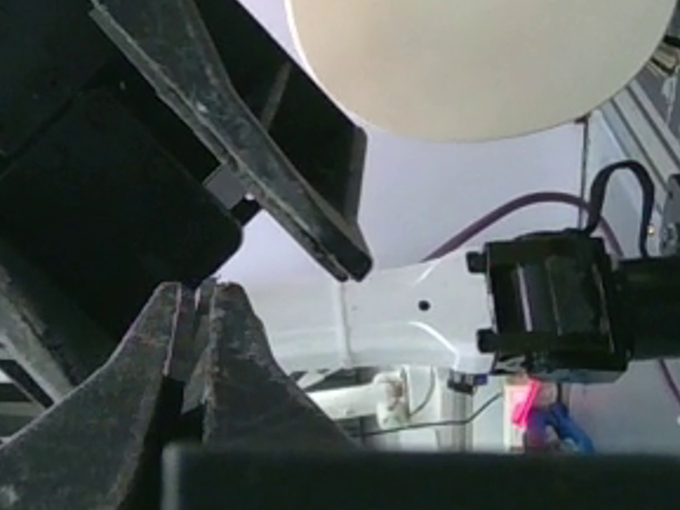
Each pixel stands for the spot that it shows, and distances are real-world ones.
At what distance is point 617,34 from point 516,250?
0.483ft

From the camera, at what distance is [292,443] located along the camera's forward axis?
0.085 meters

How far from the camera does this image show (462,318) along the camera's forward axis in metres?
0.601

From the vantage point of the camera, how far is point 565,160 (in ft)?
3.077

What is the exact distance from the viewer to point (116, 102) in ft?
0.729

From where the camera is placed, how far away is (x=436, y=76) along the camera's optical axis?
627 mm

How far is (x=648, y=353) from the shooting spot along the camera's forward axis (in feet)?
2.031

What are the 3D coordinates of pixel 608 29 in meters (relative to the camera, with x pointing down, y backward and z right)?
(-0.137, -0.620, 0.160)

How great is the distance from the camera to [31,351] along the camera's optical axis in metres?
0.179

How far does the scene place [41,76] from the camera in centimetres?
21.8

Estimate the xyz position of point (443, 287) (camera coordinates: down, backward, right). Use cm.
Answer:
(1.8, -60.7, 5.9)

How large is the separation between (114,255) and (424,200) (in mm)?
739

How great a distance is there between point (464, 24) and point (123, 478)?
22.19 inches

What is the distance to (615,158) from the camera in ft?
2.720

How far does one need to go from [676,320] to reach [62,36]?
47.3 centimetres

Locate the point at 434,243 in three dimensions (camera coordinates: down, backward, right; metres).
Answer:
(-0.013, -0.979, 0.086)

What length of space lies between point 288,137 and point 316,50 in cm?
40.0
